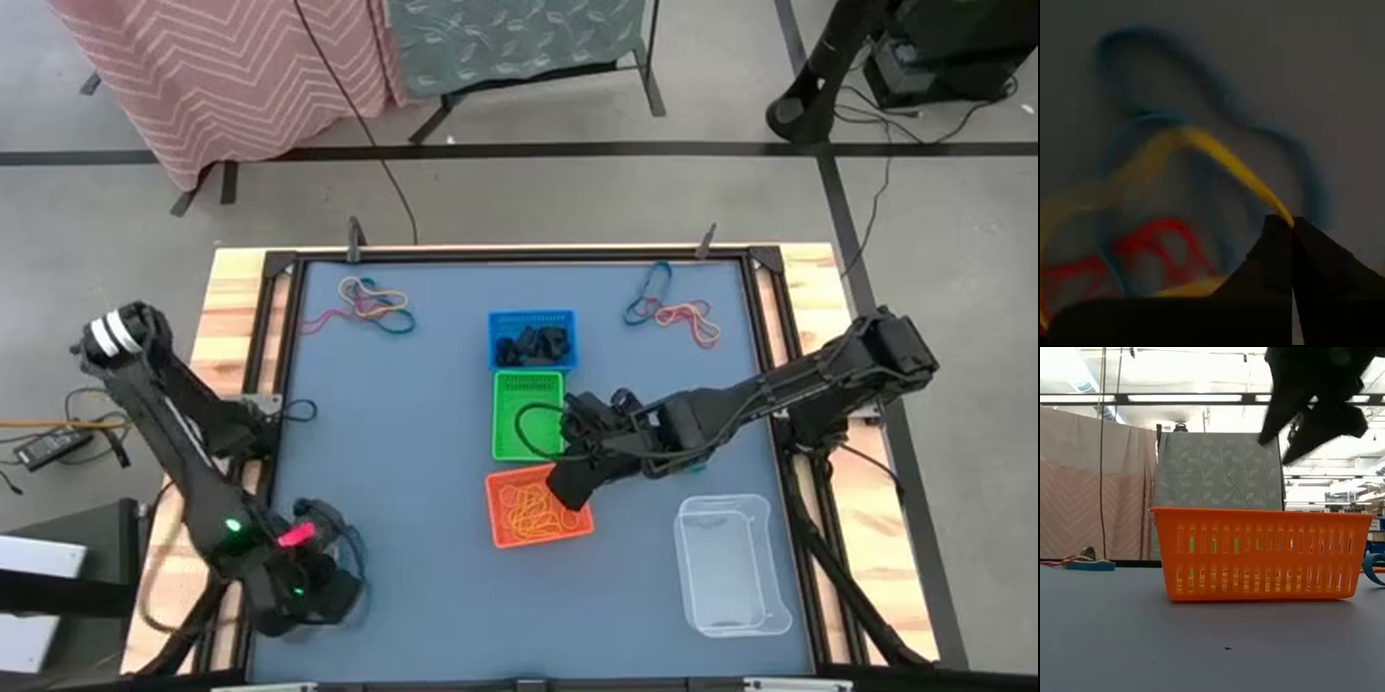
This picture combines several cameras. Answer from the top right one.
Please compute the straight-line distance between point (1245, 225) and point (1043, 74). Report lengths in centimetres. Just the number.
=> 12.9
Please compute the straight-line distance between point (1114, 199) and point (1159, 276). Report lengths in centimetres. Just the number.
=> 5.2
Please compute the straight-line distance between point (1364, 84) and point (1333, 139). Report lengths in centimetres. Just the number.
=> 3.9
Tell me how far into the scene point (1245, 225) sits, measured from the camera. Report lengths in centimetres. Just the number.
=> 19.1
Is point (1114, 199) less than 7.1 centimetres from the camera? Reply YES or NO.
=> NO
